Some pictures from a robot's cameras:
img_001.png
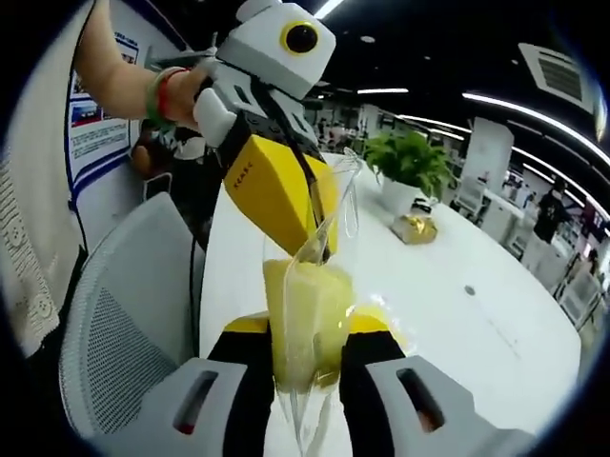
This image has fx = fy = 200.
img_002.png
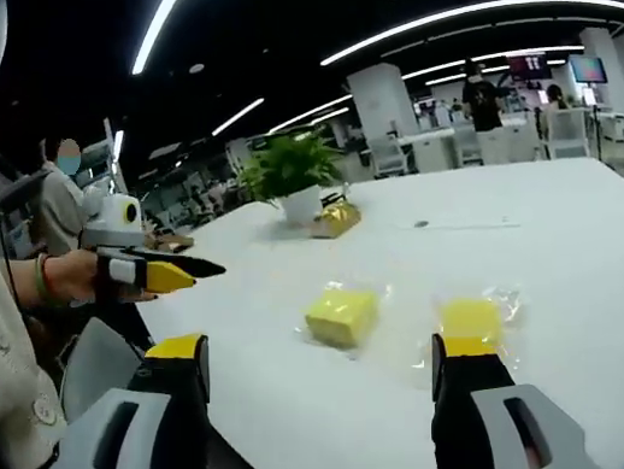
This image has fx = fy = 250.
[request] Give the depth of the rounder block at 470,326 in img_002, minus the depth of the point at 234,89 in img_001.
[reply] 14 centimeters
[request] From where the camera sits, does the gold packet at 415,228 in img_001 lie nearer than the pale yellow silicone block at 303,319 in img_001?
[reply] no
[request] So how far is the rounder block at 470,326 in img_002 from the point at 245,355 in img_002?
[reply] approximately 33 centimeters
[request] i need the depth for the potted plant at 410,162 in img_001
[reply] approximately 60 centimeters
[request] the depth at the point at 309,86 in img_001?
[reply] approximately 13 centimeters
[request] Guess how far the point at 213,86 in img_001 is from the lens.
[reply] approximately 8 centimeters
